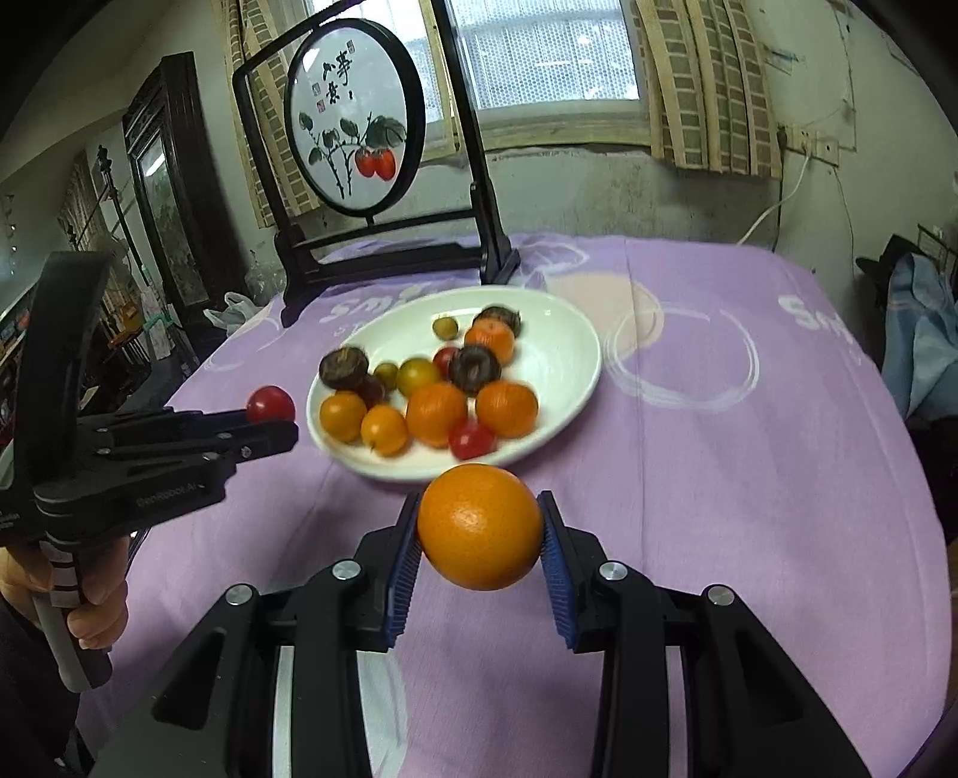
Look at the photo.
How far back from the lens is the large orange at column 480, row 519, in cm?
9.6 centimetres, roughly.

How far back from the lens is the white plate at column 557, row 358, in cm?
31.4 centimetres, roughly.

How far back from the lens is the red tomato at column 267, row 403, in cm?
17.5 centimetres, roughly.

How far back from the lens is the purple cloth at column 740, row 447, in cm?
21.1 centimetres, roughly.

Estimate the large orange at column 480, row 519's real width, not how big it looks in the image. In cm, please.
I'd estimate 3.6 centimetres.

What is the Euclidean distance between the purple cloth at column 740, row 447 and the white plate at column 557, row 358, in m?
Approximately 0.170 metres.

